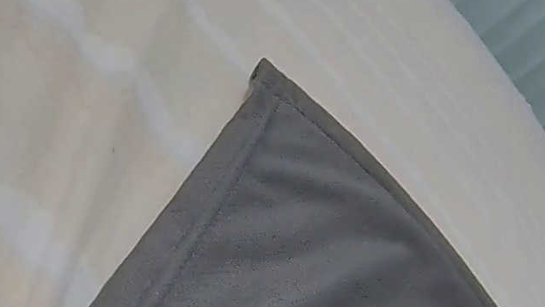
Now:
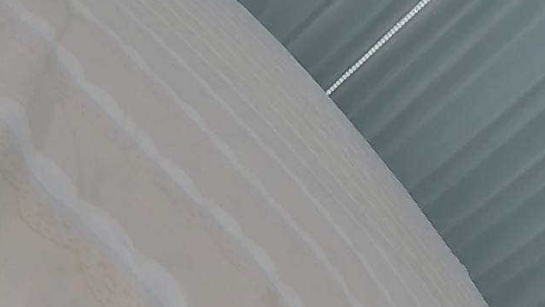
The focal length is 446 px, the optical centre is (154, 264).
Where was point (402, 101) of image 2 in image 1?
out of view
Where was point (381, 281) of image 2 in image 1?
[431, 67]
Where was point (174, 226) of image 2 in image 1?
out of view
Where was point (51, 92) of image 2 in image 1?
out of view
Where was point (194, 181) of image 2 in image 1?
out of view
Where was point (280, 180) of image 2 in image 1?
out of view
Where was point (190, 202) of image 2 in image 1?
out of view
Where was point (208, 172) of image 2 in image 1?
out of view
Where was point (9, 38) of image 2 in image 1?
out of view
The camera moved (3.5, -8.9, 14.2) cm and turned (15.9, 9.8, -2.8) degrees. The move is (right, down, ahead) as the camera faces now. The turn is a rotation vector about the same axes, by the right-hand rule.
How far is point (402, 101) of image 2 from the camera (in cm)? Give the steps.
Same point in image 1: out of view, so can't triangulate
Depth ≈ 117.2 cm
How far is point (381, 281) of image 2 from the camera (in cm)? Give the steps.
Same point in image 1: (431, 67)
Lens distortion: too large to triangulate
Depth ≈ 36.3 cm
